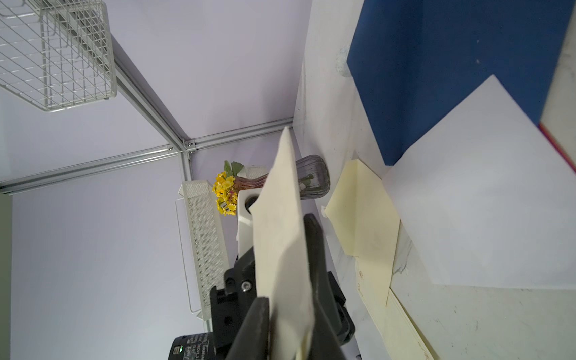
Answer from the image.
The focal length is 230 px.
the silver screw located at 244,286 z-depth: 16.0 cm
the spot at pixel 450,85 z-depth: 18.3 cm
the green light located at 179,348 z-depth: 20.5 cm
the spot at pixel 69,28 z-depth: 30.0 cm
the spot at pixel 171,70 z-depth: 48.2 cm
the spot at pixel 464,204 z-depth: 19.9 cm
